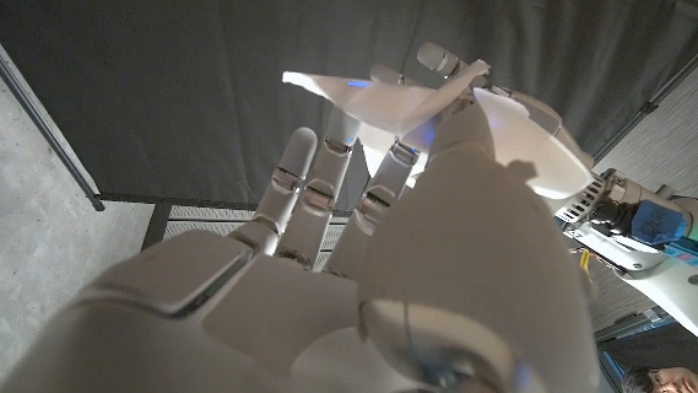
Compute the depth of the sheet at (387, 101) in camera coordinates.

Approximately 5.1 in.

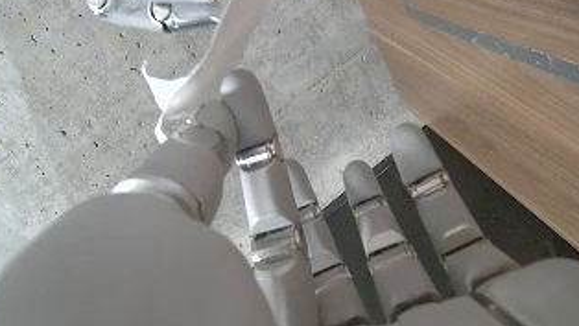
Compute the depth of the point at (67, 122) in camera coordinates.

Approximately 30.9 in.

